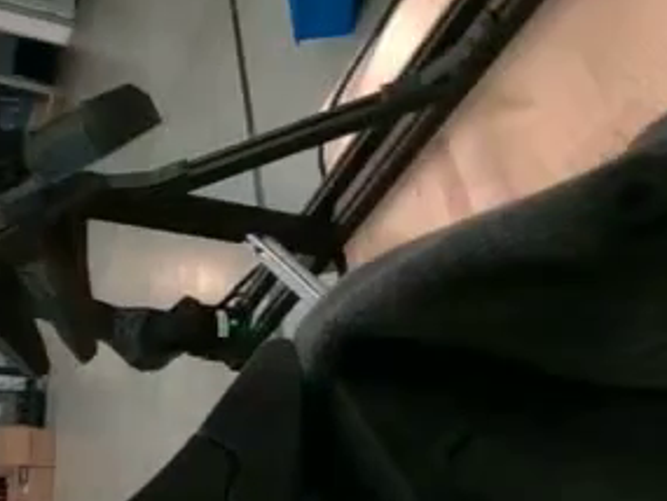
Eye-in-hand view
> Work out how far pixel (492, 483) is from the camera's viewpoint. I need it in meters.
about 0.066 m
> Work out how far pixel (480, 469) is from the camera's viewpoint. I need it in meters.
about 0.069 m
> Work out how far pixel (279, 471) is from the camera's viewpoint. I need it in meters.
about 0.066 m
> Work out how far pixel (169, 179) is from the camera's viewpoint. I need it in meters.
about 0.710 m
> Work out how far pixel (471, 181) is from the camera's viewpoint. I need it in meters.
about 0.651 m
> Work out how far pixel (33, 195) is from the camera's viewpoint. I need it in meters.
about 0.275 m
